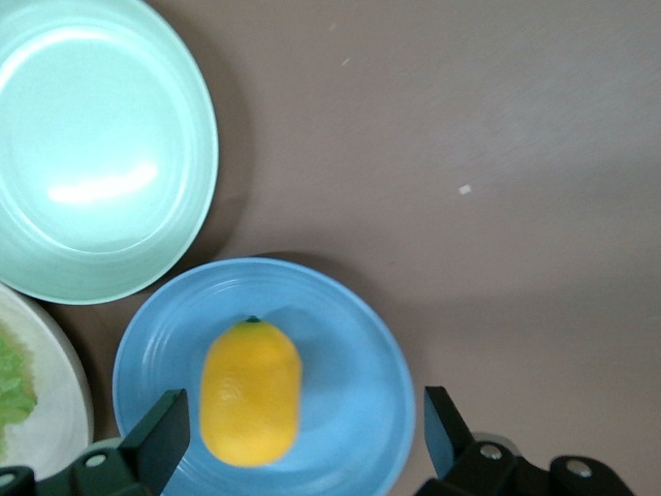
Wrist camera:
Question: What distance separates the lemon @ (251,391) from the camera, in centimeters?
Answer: 21.9cm, roughly.

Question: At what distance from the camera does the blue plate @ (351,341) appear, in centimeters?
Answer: I'd estimate 26.1cm.

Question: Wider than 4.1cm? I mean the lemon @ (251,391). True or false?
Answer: True

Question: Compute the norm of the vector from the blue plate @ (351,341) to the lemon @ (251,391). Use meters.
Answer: The distance is about 0.073m.

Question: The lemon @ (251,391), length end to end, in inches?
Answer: It's about 3.2in long.

